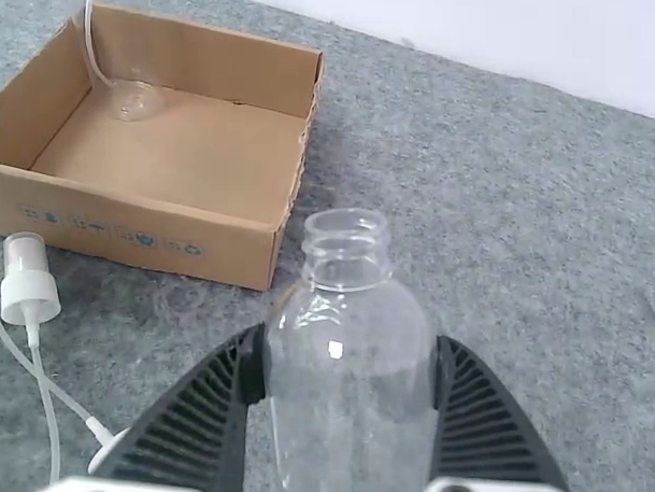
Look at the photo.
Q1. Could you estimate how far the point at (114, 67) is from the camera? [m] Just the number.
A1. 0.428

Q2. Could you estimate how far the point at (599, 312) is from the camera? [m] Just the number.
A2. 0.345

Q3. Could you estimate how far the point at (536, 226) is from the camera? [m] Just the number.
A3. 0.388

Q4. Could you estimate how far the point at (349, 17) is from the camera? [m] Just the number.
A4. 0.520

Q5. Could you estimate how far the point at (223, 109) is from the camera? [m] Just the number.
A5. 0.418

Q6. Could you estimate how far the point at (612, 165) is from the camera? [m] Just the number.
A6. 0.449

